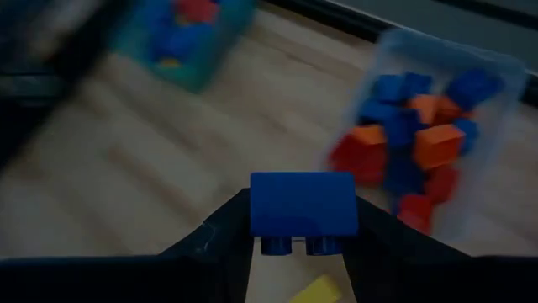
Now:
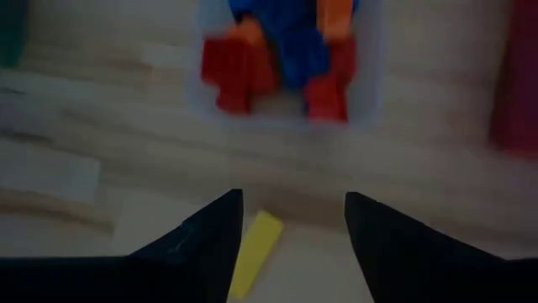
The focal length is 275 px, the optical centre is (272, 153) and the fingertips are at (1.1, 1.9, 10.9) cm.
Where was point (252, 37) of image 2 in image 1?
[372, 140]
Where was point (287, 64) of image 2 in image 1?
[394, 172]
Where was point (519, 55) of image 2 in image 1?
out of view
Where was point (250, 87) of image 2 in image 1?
[357, 175]
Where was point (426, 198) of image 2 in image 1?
out of view
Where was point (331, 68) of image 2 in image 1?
[426, 194]
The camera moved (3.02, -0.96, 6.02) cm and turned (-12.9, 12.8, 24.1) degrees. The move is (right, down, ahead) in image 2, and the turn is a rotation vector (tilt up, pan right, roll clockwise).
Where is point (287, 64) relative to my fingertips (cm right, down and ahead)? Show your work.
Match in image 1: (394, 172)
Lens distortion: small
Without the rotation = (394, 172) rotated by (12.9, -12.8, -24.1) degrees = (314, 75)
Shift in x = 314 - 287 = 27 px
Pixels from centre = 314 - 272 = 42 px
Depth = (focal length * move right - pixels from centre * move ahead) / shift = (275 * 3.02 - 42 * 6.02) / 27 = (830.5 - 252.84) / 27 = 577.66 / 27 = 21.4 cm
Right of the camera = (x - centre x) * depth / focal length = (287 - 272) * 21.4 / 275 = 1.2 cm
Down from the camera = (y - centre y) * depth / focal length = (64 - 153) * 21.4 / 275 = -6.9 cm
Offset = (right, down, depth) - fingertips = (1.2, -6.9, 21.4) - (1.1, 1.9, 10.9) = (0.1, -8.8, 10.5) cm
If I closed now, would that point be between the fingertips? no
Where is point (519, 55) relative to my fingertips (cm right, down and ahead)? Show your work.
Match in image 1: out of view, so can't triangulate
Depth ~ 21.5 cm
Right of the camera ~ 19.6 cm
Down from the camera ~ -7.8 cm
Offset = (right, down, depth) - fingertips = (19.6, -7.8, 21.5) - (1.1, 1.9, 10.9) = (18.5, -9.7, 10.6) cm
If I closed now, would that point be between the fingertips? no
